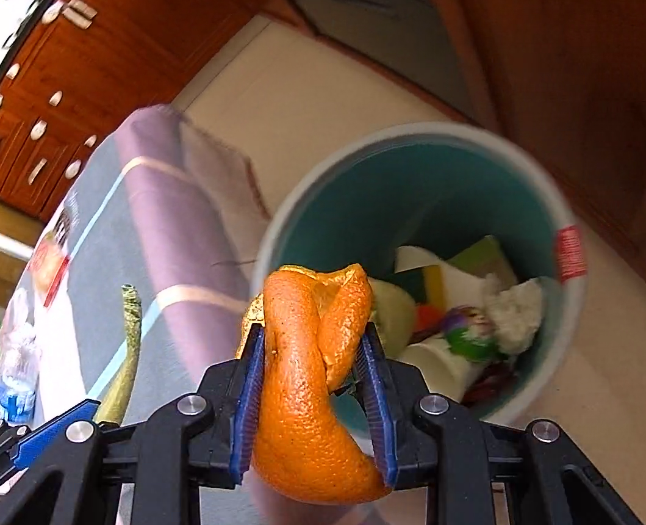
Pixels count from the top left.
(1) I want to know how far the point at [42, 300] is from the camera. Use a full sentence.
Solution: The point at [42, 300] appears at a camera distance of 405 millimetres.
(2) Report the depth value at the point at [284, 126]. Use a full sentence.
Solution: By my estimate, the point at [284, 126] is 998 millimetres from the camera.
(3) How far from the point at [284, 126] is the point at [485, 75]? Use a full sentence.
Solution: The direct distance between the point at [485, 75] and the point at [284, 126] works out to 693 millimetres.
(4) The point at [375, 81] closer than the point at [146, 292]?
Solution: nope
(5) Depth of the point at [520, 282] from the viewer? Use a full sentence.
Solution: The range from the camera to the point at [520, 282] is 330 millimetres.
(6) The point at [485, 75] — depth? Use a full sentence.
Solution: From the viewpoint of this photo, the point at [485, 75] is 398 millimetres away.
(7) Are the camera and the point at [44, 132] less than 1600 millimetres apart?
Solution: yep
